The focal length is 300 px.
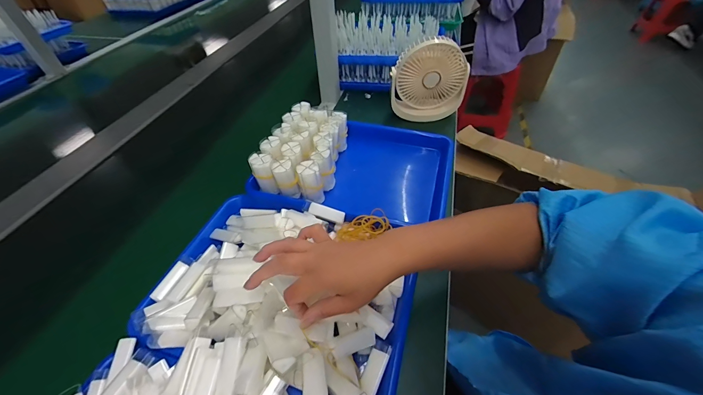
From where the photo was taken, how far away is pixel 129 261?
0.577m

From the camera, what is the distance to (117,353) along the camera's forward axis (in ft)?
1.067

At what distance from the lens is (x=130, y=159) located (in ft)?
2.086

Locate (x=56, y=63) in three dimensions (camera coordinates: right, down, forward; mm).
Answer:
(-913, -414, 913)

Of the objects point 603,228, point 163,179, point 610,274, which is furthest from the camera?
point 163,179

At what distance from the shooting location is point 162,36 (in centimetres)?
136.2

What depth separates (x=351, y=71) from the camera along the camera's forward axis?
2.586ft

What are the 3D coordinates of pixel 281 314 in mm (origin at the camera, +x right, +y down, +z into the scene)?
(-74, 124, 312)

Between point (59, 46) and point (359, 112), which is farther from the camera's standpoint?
point (59, 46)

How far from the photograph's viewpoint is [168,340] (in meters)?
0.329

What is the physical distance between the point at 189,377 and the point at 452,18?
3.317 feet

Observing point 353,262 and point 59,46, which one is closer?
point 353,262

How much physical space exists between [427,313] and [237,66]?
6.195 ft

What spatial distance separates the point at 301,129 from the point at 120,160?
1.360 feet

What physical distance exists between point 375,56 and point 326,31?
5.90 inches

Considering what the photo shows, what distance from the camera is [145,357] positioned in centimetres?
32.9

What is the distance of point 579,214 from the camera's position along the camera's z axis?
0.286 m

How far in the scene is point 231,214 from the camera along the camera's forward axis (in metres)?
0.490

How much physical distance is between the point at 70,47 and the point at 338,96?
1004 millimetres

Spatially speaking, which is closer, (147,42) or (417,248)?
(417,248)

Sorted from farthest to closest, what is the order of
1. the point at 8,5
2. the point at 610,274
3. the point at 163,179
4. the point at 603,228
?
the point at 8,5 → the point at 163,179 → the point at 603,228 → the point at 610,274

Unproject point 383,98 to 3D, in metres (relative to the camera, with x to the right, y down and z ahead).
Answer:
(0.081, -0.250, 0.747)

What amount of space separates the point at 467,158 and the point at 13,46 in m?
1.384
